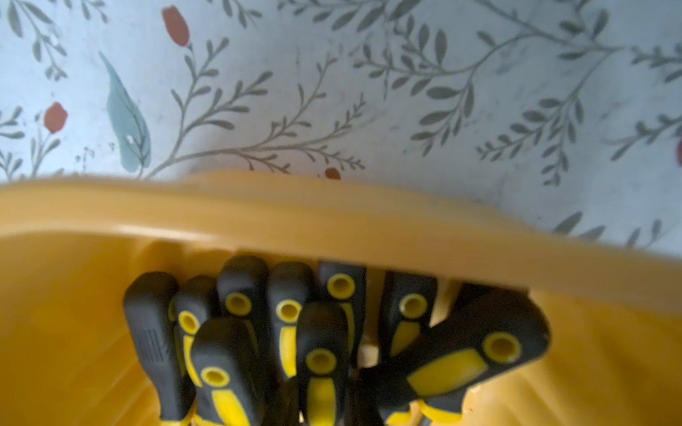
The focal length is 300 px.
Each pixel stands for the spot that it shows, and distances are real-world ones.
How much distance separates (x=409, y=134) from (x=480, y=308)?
0.171 feet

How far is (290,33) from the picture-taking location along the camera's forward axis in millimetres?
88

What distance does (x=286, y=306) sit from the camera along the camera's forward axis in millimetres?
93

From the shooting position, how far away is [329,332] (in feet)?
0.262

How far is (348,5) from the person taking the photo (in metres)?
0.086

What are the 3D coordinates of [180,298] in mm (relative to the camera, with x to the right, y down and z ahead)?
(-54, 27, 97)

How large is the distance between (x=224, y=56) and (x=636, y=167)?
13.2 centimetres

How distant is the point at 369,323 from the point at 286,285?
0.117ft

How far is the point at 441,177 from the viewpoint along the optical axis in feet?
0.328

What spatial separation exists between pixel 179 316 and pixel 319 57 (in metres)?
0.090

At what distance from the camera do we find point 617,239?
0.349 ft

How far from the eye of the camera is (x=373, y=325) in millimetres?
108

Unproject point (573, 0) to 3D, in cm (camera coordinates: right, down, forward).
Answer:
(6.2, -5.3, 8.6)

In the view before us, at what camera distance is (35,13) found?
0.086 m

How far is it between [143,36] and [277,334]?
0.312 ft

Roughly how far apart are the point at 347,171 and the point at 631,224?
0.317 feet

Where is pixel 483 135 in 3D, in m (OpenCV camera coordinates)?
(0.044, -0.022, 0.096)

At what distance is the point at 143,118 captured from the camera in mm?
94
